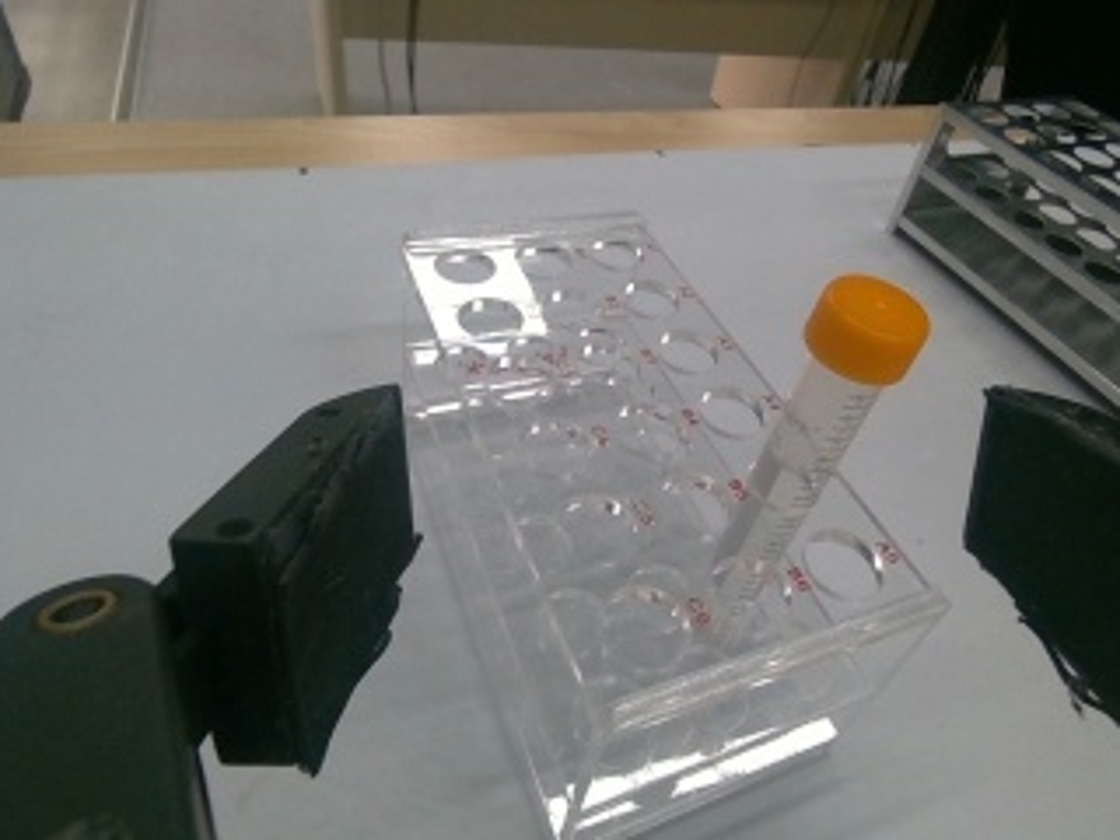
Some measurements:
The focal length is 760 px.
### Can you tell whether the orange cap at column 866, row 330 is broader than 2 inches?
Nope.

